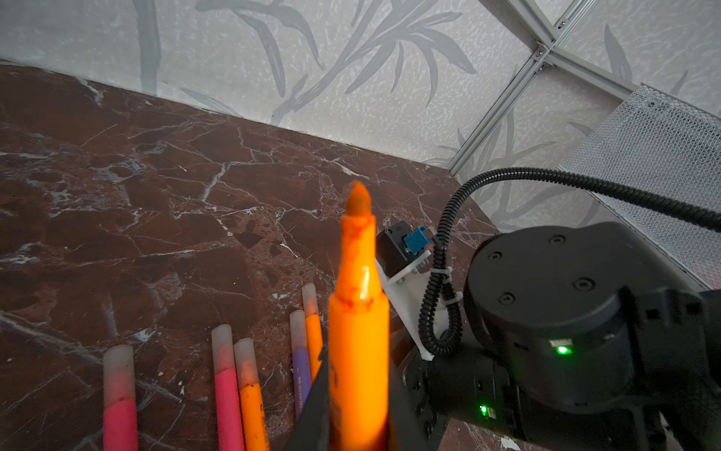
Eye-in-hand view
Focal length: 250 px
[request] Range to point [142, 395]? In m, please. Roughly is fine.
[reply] The depth is 0.18m.
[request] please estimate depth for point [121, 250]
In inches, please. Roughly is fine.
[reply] Roughly 9in.
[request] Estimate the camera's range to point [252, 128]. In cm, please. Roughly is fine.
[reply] The depth is 46cm.
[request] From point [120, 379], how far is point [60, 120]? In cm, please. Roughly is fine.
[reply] About 30cm.
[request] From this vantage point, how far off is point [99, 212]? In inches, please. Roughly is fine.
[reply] Roughly 10in.
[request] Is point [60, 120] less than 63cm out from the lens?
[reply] Yes
